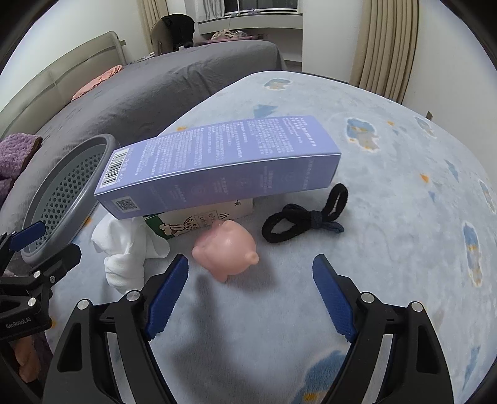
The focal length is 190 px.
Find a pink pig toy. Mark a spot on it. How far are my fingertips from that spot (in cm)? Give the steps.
Where the fingertips would meet: at (251, 265), depth ≈ 12.9 cm
Pink pig toy: at (226, 252), depth ≈ 10.0 cm
Forward = object depth − fingertip depth = 10.0 − 12.9 = -2.9 cm
Right of the fingertips ≈ -1.3 cm
Down from the fingertips ≈ -1.5 cm
Distance = √(forward² + right² + down²) = √((-2.9)² + (-1.3)² + (-1.5)²) = 3.5 cm
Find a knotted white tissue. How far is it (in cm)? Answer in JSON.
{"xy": [125, 249], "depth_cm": 11.0}
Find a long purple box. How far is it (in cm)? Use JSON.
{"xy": [218, 164], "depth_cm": 9.2}
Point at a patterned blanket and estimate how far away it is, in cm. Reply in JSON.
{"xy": [404, 174], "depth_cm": 17.1}
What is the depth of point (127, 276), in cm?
10.6
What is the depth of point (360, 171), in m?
0.176
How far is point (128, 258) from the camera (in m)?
0.109
